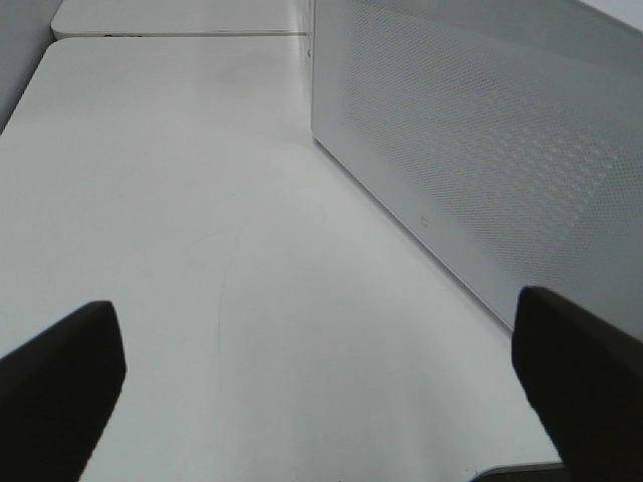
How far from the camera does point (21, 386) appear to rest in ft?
0.274

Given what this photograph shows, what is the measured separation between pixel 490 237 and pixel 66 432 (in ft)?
1.071

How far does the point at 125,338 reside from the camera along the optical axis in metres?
0.393

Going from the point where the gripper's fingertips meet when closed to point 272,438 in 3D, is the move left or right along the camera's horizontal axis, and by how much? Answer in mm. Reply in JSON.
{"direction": "left", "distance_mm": 32}

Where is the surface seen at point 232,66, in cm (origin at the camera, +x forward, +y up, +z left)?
(65.5, 20.1, 11.5)

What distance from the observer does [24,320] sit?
1.320 ft

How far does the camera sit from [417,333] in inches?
15.80

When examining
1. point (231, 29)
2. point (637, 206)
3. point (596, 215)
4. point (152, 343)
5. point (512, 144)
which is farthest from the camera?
point (231, 29)

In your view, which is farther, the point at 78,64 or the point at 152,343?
the point at 78,64

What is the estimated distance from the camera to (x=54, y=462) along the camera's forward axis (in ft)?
0.304

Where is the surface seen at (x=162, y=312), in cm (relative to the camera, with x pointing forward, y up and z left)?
(41.0, -7.7, 12.9)

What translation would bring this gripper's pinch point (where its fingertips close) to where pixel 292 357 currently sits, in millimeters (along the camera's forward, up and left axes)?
(265, -76, 21)

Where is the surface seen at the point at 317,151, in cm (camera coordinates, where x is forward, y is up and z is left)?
(54.7, 7.5, 0.2)

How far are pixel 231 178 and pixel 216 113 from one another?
0.373ft

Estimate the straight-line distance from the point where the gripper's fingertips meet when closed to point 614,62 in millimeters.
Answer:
218

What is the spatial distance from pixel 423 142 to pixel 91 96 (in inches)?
16.73

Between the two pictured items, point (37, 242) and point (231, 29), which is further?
point (231, 29)

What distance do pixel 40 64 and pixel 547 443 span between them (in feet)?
2.289

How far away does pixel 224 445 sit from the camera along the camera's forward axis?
1.124 ft

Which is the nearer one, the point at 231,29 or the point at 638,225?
the point at 638,225

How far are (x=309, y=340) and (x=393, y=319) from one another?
71 mm

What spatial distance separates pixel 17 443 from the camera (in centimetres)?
8.2

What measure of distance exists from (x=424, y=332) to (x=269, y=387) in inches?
5.13

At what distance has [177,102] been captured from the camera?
23.62 inches

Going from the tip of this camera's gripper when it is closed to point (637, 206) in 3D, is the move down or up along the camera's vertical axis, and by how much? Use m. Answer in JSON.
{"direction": "up", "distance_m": 0.039}

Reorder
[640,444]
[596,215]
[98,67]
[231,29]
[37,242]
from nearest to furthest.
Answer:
1. [640,444]
2. [596,215]
3. [37,242]
4. [98,67]
5. [231,29]

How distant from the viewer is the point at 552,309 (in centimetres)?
10.5
